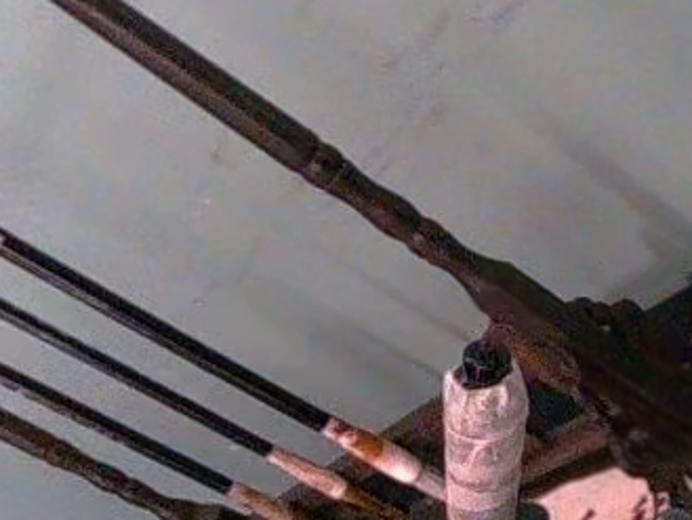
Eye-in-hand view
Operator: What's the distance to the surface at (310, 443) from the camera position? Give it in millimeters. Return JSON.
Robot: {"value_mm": 614}
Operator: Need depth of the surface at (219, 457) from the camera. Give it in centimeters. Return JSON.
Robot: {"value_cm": 67.9}
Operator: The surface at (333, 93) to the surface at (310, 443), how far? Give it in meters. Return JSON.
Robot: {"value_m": 0.316}
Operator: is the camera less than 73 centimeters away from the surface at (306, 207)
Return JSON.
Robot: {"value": true}
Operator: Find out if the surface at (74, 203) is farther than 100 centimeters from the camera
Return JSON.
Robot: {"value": false}
